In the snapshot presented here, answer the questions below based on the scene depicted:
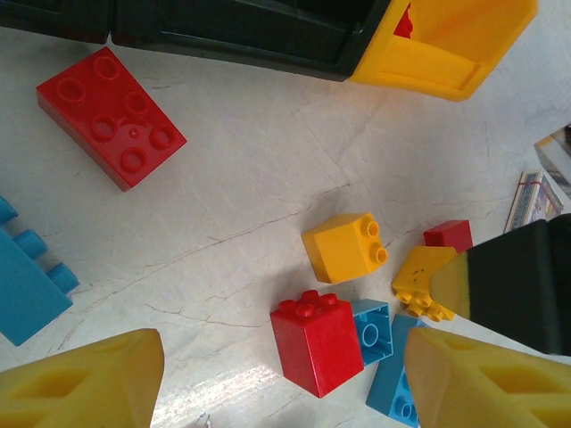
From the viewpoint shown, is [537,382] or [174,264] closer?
[537,382]

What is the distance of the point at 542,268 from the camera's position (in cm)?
15.6

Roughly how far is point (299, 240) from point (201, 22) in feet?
0.398

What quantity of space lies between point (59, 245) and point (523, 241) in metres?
0.205

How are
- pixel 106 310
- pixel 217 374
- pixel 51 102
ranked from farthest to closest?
pixel 217 374 → pixel 106 310 → pixel 51 102

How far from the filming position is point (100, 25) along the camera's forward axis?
0.399 ft

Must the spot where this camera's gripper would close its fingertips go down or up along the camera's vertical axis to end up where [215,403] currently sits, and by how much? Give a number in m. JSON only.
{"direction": "down", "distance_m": 0.058}

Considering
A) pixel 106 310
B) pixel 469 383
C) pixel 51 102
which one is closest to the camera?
pixel 469 383

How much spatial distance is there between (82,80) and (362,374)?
0.223 metres

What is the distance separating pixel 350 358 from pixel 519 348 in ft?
0.855

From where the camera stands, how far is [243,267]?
18.5 centimetres

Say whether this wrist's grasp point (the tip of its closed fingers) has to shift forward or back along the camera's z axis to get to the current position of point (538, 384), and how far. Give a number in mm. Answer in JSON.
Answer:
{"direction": "back", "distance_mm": 27}

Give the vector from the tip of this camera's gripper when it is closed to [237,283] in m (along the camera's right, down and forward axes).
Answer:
(-0.023, 0.000, 0.090)

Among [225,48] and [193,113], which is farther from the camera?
[193,113]

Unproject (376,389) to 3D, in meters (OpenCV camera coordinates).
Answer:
(0.063, 0.114, 0.227)

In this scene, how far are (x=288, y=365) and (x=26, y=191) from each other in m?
0.147

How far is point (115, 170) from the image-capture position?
0.139 metres

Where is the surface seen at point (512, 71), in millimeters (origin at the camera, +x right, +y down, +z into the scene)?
(245, -152, 366)

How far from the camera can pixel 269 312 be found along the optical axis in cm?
19.2

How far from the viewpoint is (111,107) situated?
13.6 centimetres

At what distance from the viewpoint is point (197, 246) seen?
0.172m

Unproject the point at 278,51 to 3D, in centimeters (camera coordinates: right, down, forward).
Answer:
(-0.1, -7.7, 16.3)

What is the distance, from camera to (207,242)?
0.575ft

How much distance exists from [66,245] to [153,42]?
0.291 feet

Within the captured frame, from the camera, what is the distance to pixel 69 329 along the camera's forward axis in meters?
0.141

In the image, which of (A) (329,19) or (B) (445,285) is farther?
(B) (445,285)

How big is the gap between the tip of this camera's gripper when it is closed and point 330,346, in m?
0.090
